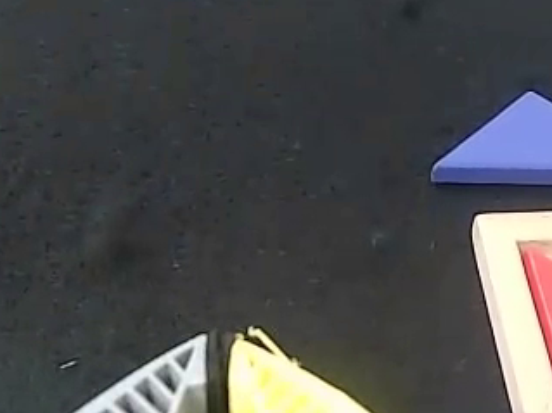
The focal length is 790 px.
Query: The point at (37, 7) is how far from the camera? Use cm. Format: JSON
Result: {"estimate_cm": 28.4}
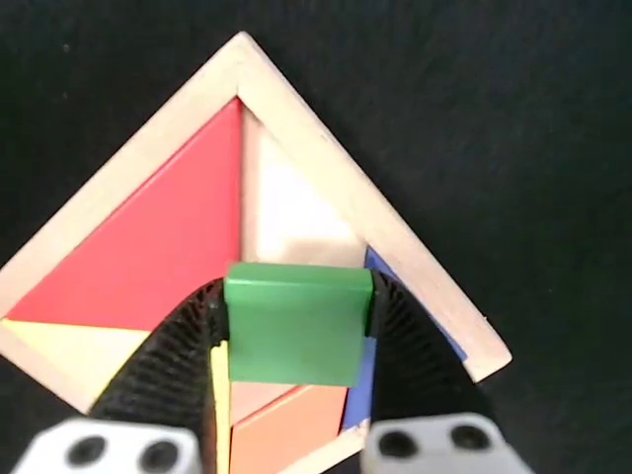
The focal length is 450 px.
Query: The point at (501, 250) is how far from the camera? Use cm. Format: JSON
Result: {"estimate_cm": 13.5}
